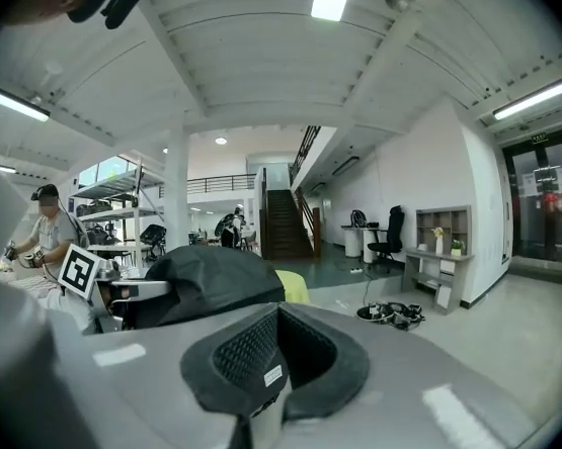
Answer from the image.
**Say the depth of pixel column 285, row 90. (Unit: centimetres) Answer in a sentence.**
The range from the camera to pixel column 285, row 90 is 157.9 cm.

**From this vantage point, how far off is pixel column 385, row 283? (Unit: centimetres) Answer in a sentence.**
Pixel column 385, row 283 sits 200.0 cm from the camera.

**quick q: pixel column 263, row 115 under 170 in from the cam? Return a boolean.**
true

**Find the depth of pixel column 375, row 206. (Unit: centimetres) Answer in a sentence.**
Pixel column 375, row 206 appears at a camera distance of 320.4 cm.

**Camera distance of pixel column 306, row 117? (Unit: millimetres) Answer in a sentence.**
Pixel column 306, row 117 sits 1842 mm from the camera.

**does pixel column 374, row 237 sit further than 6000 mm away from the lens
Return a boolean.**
false

